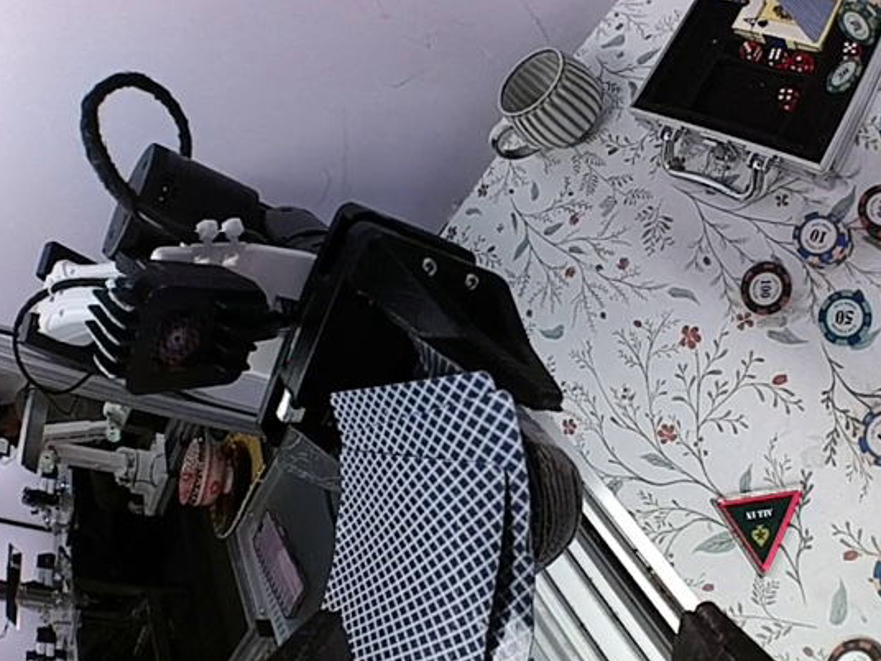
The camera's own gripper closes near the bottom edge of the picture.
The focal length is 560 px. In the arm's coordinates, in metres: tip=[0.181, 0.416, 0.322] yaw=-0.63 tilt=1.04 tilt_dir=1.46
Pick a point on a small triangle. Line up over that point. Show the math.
Small triangle: at (756, 517)
Going straight down, the gripper lands at: (820, 564)
Error right in the picture ≈ -0.040 m
Error up in the picture ≈ 0.040 m
Picture right, in the arm's axes = (cos(yaw), sin(yaw)) = (cos(-0.63), sin(-0.63)) = (0.808, -0.589)
Picture up, in the arm's axes = (-sin(yaw), cos(yaw)) = (0.589, 0.808)
Move = error right × picture right + error up × picture up = -0.040 × (0.808, -0.589) + 0.040 × (0.589, 0.808) = (-0.009, 0.056) m
Target = tip + move = (0.181, 0.416) + (-0.009, 0.056) = (0.172, 0.472) m
Distance to move = √((-0.009)² + 0.056²) = 0.057 m
Lined up to begin with (within 0.02 m)? 0.057 ≥ 0.02, so no
